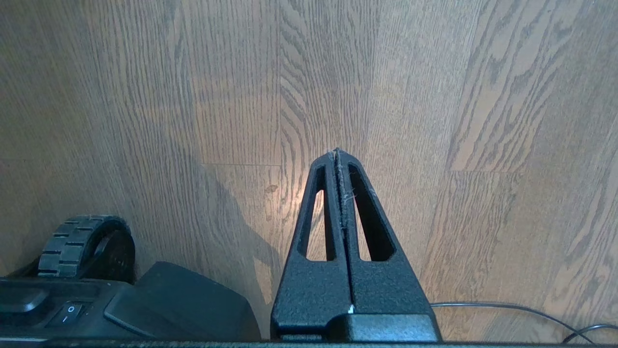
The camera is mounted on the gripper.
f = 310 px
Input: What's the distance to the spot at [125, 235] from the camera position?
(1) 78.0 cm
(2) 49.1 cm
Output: (2)
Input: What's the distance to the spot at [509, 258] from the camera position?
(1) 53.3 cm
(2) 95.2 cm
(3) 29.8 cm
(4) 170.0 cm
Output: (1)
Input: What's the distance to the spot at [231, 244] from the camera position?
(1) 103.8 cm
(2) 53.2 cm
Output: (2)
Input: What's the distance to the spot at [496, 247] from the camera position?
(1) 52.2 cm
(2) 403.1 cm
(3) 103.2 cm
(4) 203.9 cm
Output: (1)
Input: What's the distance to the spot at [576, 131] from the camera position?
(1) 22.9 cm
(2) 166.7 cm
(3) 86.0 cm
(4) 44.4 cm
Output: (4)
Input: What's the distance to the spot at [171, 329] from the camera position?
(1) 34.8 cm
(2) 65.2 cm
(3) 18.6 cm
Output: (1)
